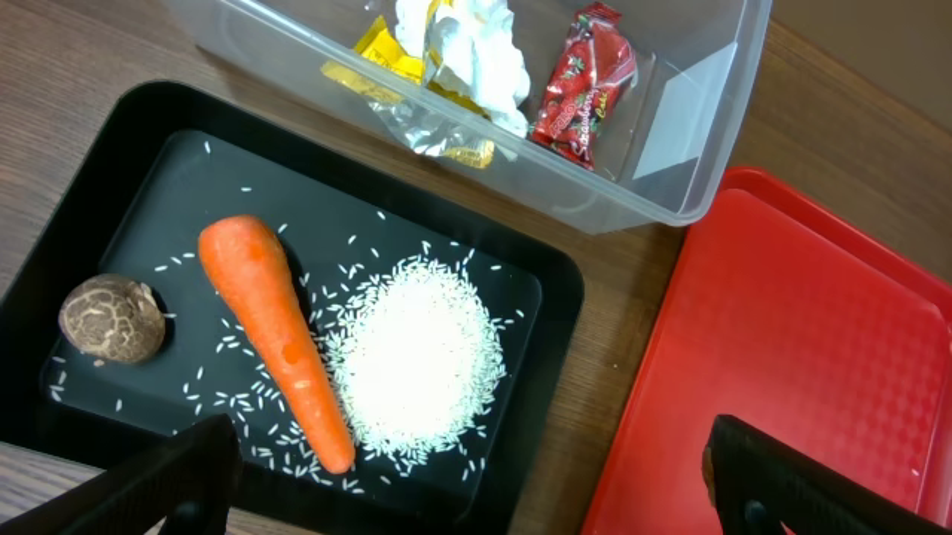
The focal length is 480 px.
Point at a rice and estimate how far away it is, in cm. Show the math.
Location: (417, 357)
Edge pixels: (374, 287), (457, 438)
Size in pixels = √((457 - 374)² + (438 - 287)²) = 172 px
Real size ≈ 10.7 cm
Depth = focal length · real size / size in pixels = 480 · 10.7 / 172 = 29.9 cm
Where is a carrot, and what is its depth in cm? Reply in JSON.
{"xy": [275, 335], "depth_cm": 25.2}
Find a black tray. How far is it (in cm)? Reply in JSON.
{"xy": [89, 164], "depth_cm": 23.4}
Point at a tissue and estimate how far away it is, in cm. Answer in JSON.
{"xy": [476, 36], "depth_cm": 29.1}
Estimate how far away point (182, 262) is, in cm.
27.1
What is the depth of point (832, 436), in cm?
37.3
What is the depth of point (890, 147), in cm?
42.8
